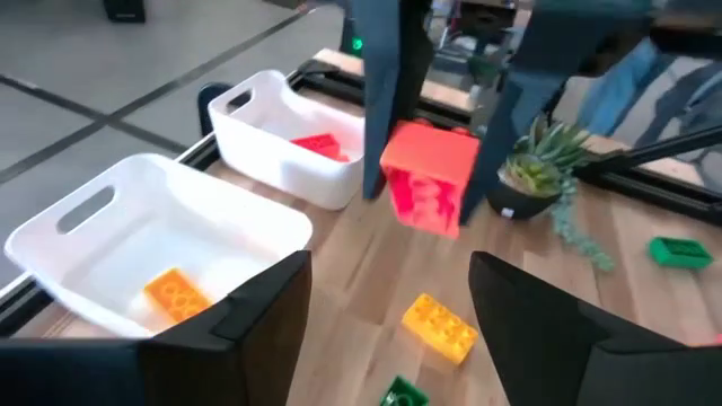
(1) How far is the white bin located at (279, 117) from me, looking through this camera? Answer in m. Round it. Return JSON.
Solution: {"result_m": 0.55}
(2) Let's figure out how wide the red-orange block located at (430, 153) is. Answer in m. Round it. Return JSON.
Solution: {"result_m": 0.03}
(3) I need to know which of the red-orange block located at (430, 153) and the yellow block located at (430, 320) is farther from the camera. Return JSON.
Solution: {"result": "yellow block"}
